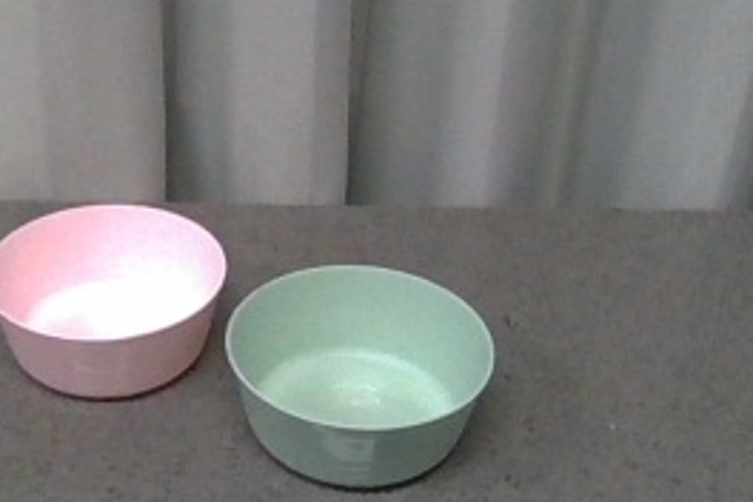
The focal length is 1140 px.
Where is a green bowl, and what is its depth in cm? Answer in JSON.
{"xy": [360, 363], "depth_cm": 56.5}
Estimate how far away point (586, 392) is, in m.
0.554
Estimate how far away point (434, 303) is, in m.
0.546
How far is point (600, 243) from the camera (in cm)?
67.6
